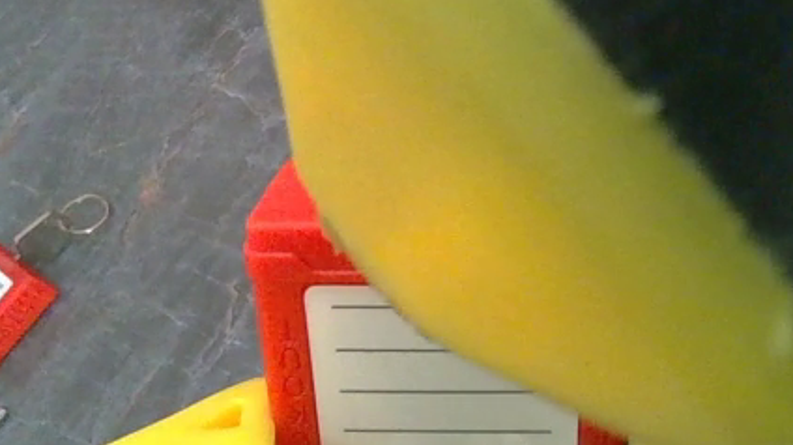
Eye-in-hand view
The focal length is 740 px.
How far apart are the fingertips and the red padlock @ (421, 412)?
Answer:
about 2.5 centimetres
